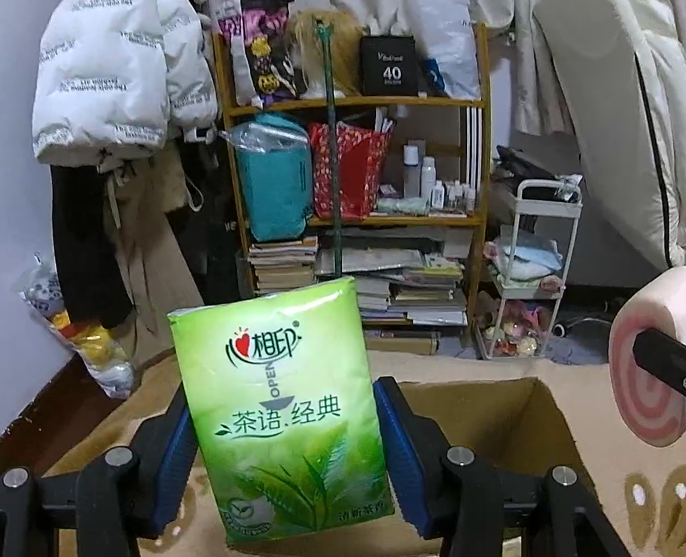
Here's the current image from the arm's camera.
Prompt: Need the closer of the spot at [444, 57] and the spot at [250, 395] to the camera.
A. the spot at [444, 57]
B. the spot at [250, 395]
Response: B

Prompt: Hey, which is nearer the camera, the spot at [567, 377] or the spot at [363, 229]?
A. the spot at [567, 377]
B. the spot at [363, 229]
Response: A

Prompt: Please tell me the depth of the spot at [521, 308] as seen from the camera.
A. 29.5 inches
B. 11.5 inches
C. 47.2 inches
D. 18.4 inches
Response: C

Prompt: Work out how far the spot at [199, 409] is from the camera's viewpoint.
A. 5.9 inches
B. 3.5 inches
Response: B

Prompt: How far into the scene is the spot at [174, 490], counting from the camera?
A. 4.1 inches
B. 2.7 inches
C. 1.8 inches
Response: B

